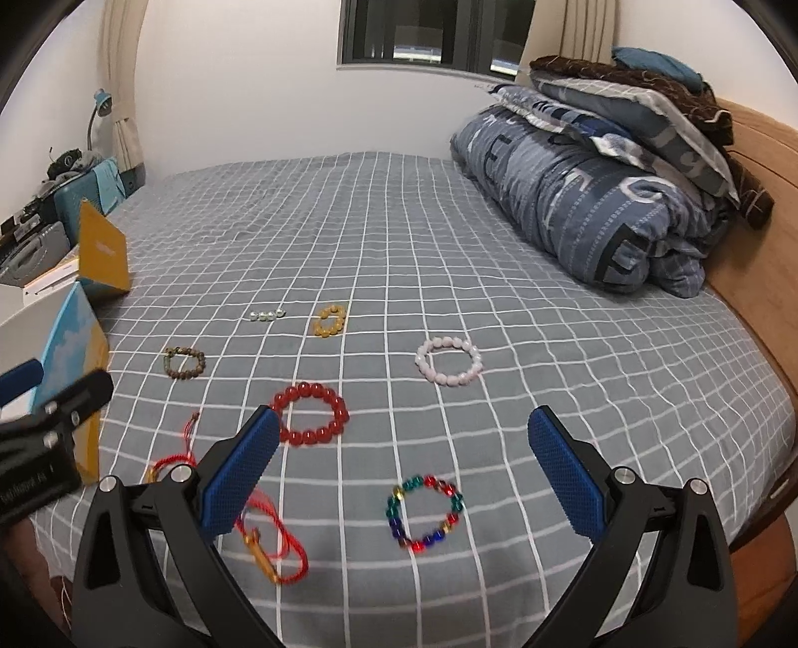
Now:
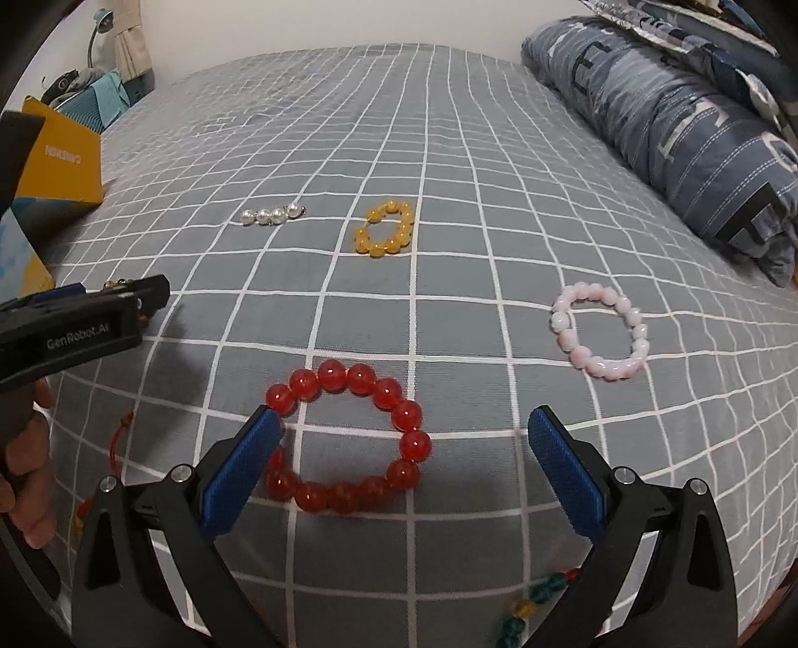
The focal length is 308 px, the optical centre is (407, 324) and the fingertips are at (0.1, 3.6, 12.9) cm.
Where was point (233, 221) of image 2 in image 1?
[244, 317]
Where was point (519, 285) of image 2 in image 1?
[399, 344]
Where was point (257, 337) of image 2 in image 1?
[268, 376]
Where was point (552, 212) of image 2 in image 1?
[435, 298]
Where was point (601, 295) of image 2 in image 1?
[451, 343]
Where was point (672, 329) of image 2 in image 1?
[509, 354]
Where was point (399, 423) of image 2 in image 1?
[334, 406]
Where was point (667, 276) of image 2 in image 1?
[517, 322]
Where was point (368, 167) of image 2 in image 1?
[321, 281]
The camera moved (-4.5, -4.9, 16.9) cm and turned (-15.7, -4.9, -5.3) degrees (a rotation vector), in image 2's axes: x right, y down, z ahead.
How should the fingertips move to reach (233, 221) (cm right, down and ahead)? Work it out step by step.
Same point in image 1: (244, 317)
Lens distortion: large, but it mostly cancels out here
Corrected for the turn = (244, 317) rotated by (15.7, 4.9, 5.3) degrees = (274, 218)
Parallax in x = 274 - 233 = 41 px
Pixels from centre = 274 - 407 = -133 px
Depth = (focal length * move right - pixels from centre * move ahead) / parallax = (308 * (-4.5) - (-133) * 16.9) / 41 = (-1386 - (-2247.7)) / 41 = 861.7 / 41 = 21.0 cm
Right of the camera ≈ -14.1 cm
Down from the camera ≈ -8.4 cm
Offset = (right, down, depth) - fingertips = (-14.1, -8.4, 21.0) - (0.1, 3.6, 12.9) = (-14.2, -12.0, 8.1) cm
Would closing now pinch that exact spot? no
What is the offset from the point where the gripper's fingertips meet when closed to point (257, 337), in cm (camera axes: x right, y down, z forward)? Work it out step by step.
Same point in image 1: (268, 376)
Lens distortion: too large to triangulate
Depth ≈ 14.6 cm
Right of the camera ≈ -7.8 cm
Down from the camera ≈ 0.7 cm
Offset = (right, down, depth) - fingertips = (-7.8, 0.7, 14.6) - (0.1, 3.6, 12.9) = (-7.9, -2.9, 1.7) cm
Would closing now pinch that exact spot? no
